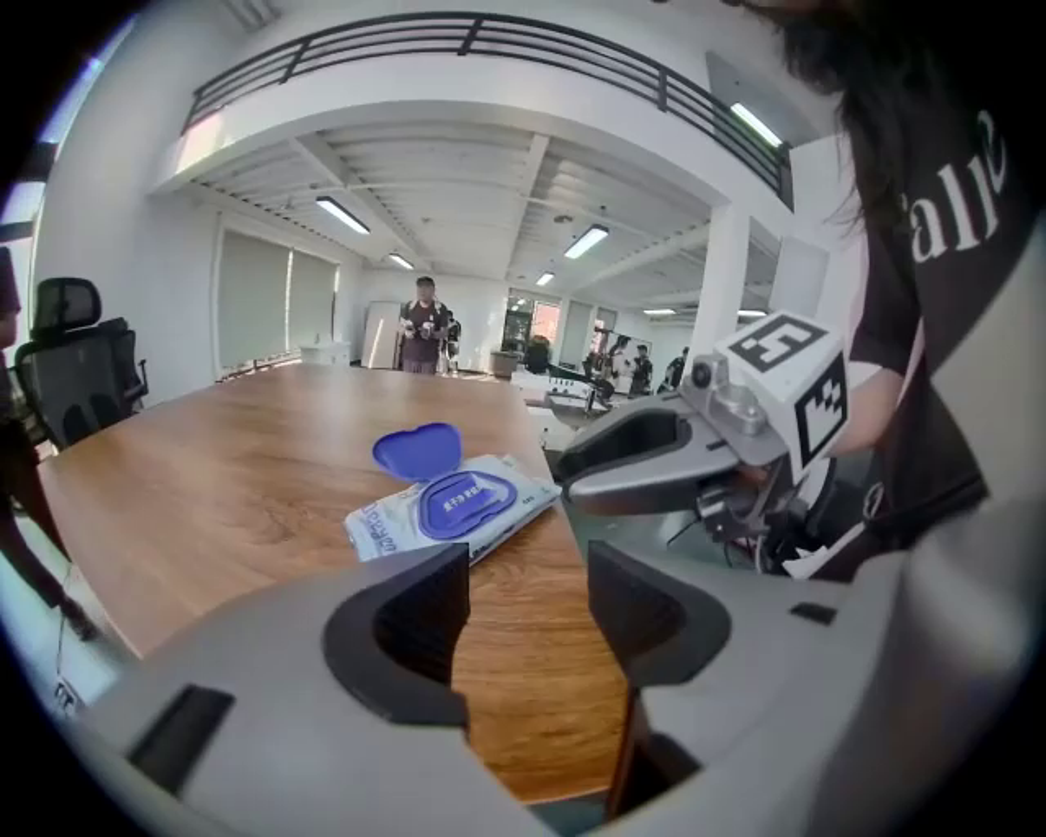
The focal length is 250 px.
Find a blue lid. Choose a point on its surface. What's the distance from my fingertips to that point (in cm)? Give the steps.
Where the fingertips would meet: at (542, 532), depth: about 11.0 cm
Blue lid: at (419, 455), depth: about 27.2 cm
Forward = object depth - fingertip depth = 27.2 - 11.0 = 16.2 cm
Right of the fingertips: about -13.2 cm
Down from the fingertips: about -1.1 cm
Total distance = sqrt(forward^2 + right^2 + down^2) = sqrt(16.2^2 + (-13.2)^2 + (-1.1)^2) = 20.9 cm
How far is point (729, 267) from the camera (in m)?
1.349
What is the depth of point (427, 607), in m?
0.073
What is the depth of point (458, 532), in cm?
20.3
